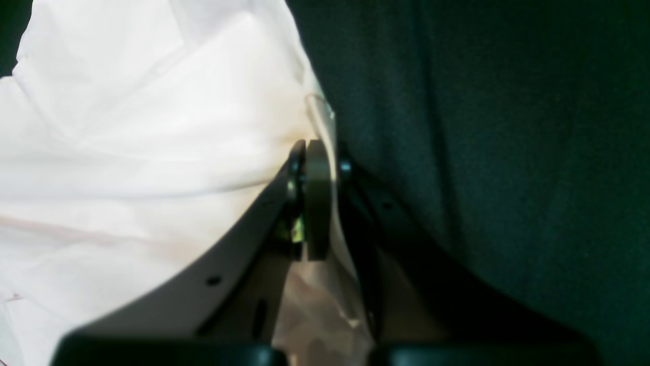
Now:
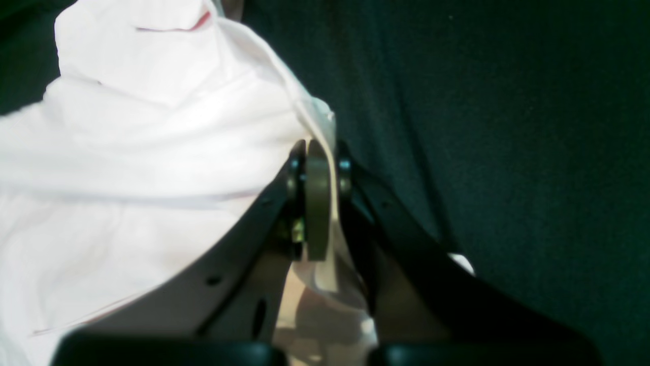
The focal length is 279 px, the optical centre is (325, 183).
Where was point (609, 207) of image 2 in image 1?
[622, 215]
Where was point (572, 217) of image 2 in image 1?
[584, 222]
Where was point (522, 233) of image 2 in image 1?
[532, 233]
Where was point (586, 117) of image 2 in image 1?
[619, 119]
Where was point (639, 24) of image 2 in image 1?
out of view
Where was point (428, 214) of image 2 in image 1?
[439, 206]
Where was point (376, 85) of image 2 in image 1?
[400, 59]
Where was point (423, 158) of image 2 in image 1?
[442, 147]
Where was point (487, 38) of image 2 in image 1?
[530, 17]
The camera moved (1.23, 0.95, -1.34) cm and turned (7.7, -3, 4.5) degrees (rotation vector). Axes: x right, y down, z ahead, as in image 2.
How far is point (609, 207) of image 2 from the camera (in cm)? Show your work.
Same point in image 1: (622, 215)
Lens distortion: small
With the camera's turn undone = (622, 215) rotated by (-7.7, 3, -4.5) degrees = (665, 231)
Parallax in x = 665 - 609 = 56 px
Pixels from centre = 665 - 325 = 340 px
Depth = (focal length × move right - pixels from centre × move ahead) / parallax = (279 × 1.23 - 340 × (-1.34)) / 56 = (343.17 - (-455.6)) / 56 = 798.77 / 56 = 14.3 cm
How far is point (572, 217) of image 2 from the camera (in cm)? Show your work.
Same point in image 1: (584, 222)
Lens distortion: small
With the camera's turn undone = (584, 222) rotated by (-7.7, 3, -4.5) degrees = (624, 241)
Parallax in x = 624 - 572 = 52 px
Pixels from centre = 624 - 325 = 299 px
Depth = (focal length × move right - pixels from centre × move ahead) / parallax = (279 × 1.23 - 299 × (-1.34)) / 52 = (343.17 - (-400.66)) / 52 = 743.83 / 52 = 14.3 cm
